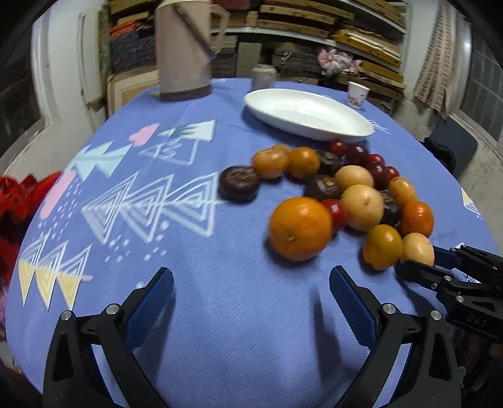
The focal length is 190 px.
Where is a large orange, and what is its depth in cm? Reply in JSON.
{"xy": [300, 228], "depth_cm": 12.3}
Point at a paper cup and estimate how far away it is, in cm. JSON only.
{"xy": [357, 94], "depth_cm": 46.7}
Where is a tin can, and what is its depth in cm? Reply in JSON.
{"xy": [263, 76], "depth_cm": 41.4}
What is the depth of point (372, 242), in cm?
13.5
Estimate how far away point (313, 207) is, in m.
0.13
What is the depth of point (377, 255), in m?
0.13
